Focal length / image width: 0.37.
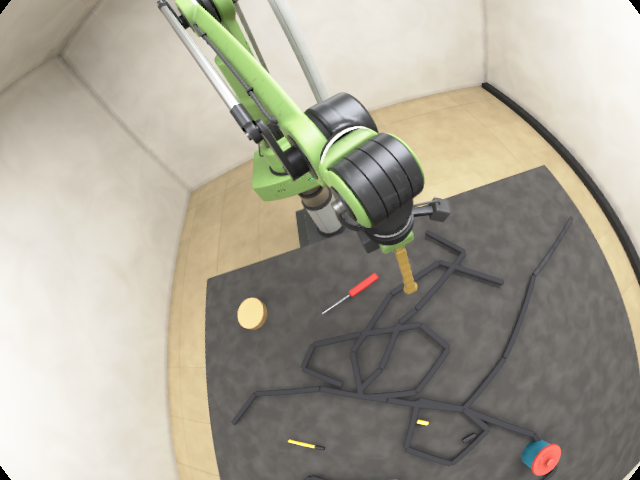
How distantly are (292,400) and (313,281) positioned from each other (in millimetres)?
353

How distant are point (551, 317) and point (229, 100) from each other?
2.653ft

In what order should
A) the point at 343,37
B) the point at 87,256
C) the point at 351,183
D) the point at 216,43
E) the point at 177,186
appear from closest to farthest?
the point at 351,183 → the point at 216,43 → the point at 87,256 → the point at 343,37 → the point at 177,186

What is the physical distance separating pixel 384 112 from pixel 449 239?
208.1 centimetres

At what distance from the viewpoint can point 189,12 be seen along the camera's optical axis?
0.838 ft

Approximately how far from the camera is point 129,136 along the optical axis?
1805mm

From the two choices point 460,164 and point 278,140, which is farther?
point 460,164

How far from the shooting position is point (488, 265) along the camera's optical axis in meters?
0.52

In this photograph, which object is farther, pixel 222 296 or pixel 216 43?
pixel 222 296

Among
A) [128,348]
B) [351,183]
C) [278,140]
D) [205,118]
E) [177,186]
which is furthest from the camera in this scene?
[177,186]

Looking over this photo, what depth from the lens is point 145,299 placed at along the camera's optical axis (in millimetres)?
1651

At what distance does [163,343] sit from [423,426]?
2.14m

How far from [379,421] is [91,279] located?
2.02 m

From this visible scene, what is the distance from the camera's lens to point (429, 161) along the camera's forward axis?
65.56 inches

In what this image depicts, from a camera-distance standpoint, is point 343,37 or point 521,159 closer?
point 521,159

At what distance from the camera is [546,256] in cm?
43.8

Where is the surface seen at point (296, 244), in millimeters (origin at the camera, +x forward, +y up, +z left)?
(1721, -33, 172)

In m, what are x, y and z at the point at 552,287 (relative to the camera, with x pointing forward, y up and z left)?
(0.410, -0.130, -0.634)

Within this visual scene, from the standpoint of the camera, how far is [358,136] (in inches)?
9.07

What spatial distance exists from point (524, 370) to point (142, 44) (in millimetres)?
3020

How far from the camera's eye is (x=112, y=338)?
3.900 ft

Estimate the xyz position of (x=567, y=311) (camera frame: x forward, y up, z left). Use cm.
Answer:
(36.0, -19.2, -66.6)

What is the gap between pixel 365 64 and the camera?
1.79m
